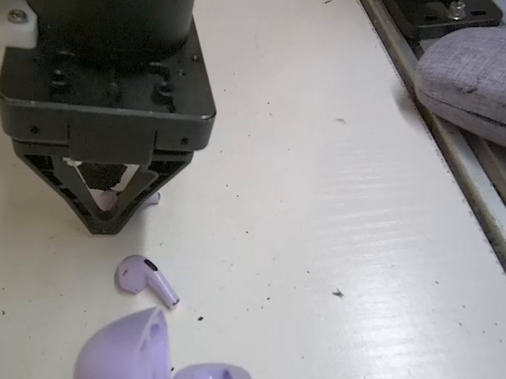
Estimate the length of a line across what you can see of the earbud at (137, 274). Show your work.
Real size ≈ 2.8 cm
Endpoints: (117, 266), (172, 288)
Size in the image = √((172 - 117)² + (288 - 266)²) = 59 px
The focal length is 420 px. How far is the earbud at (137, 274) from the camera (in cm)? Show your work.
Distance from the camera = focal length · real size / size in the image = 420 · 2.8 / 59 = 19.9 cm
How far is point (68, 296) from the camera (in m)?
0.205
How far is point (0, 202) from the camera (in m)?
0.246
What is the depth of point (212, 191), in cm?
23.8
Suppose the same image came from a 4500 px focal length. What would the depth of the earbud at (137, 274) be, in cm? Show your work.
Distance from the camera = focal length · real size / size in the image = 4500 · 2.8 / 59 = 213.6 cm
